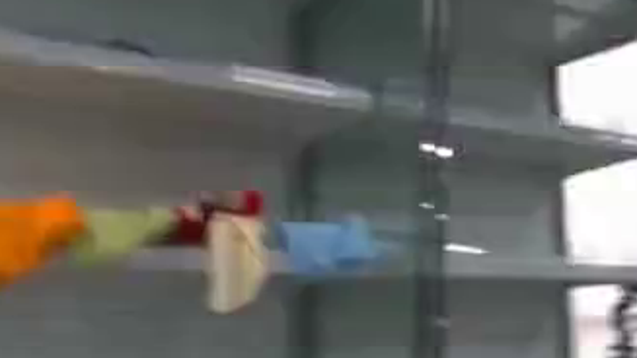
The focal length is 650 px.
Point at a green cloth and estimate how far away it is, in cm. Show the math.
Pixel: (121, 230)
Edges: (82, 236), (164, 234)
Apparent size = sqrt((164 - 82)^2 + (236 - 234)^2) = 82 px
True size ≈ 13.3 cm
Depth = focal length * true size / apparent size = 650 * 13.3 / 82 = 105.4 cm
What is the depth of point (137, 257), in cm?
109.5
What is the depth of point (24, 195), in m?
1.382
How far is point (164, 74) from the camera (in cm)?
112.3
